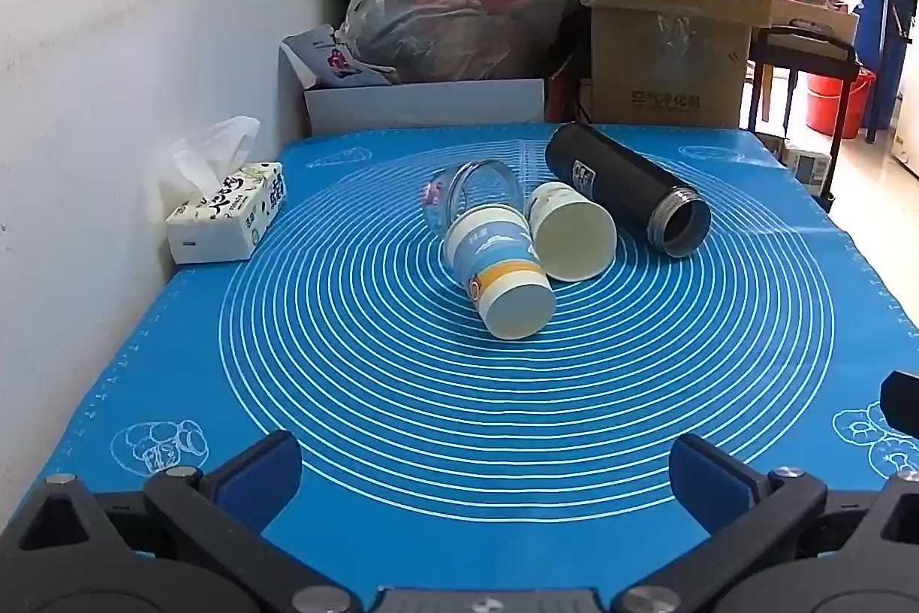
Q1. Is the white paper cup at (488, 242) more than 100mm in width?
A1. no

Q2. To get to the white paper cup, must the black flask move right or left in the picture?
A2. left

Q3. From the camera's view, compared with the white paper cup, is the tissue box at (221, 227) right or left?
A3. left

